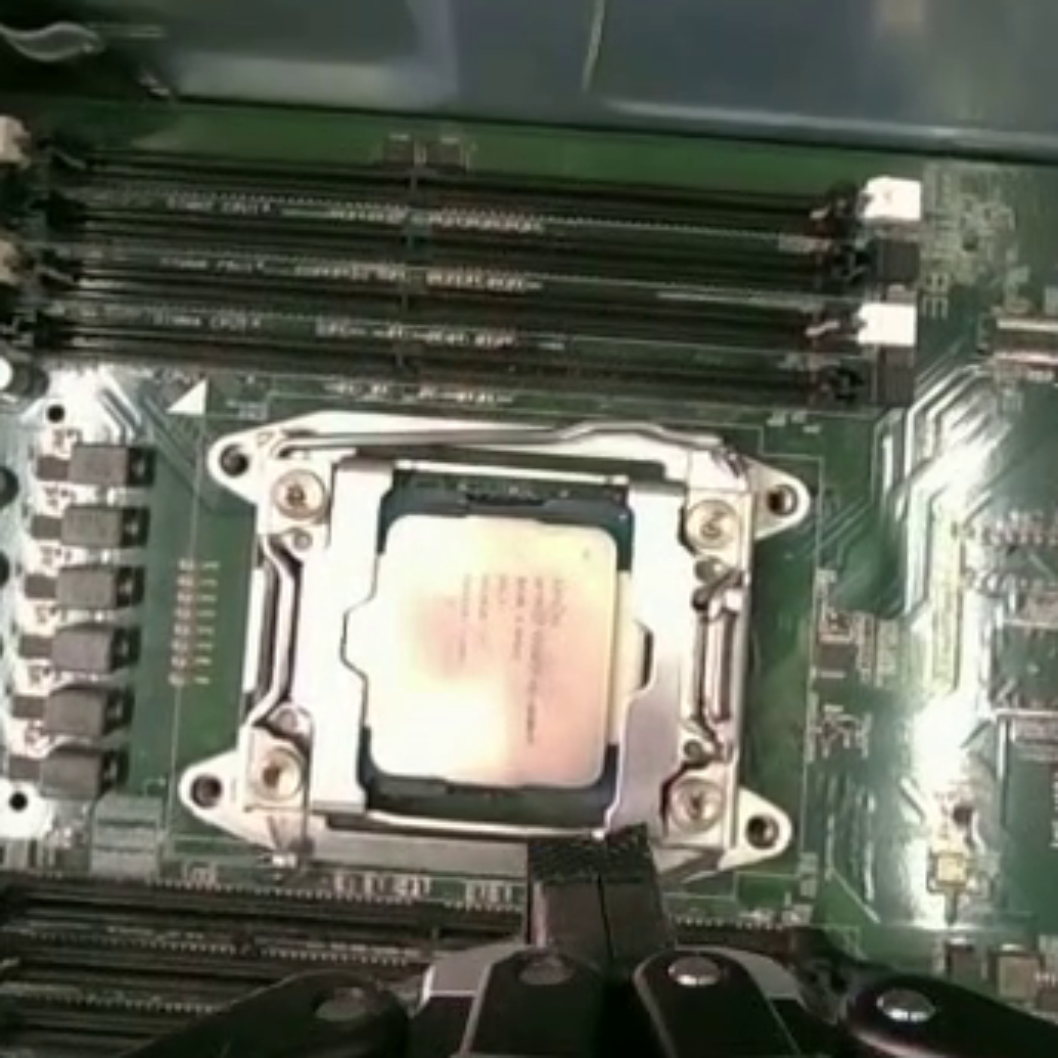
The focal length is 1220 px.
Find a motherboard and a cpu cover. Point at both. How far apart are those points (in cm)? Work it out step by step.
Motherboard: pixel (1019, 584), depth ≈ 20.9 cm
Cpu cover: pixel (728, 627), depth ≈ 20.2 cm
Difference across the image ≈ 5.2 cm
Depth difference = 20.9 − 20.2 = 0.7 cm
Distance = √(difference across the image² + depth difference²) = √(5.2² + 0.7²) = 5.2 cm
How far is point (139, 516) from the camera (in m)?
0.208
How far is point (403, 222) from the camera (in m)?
0.211
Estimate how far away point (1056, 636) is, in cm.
20.8
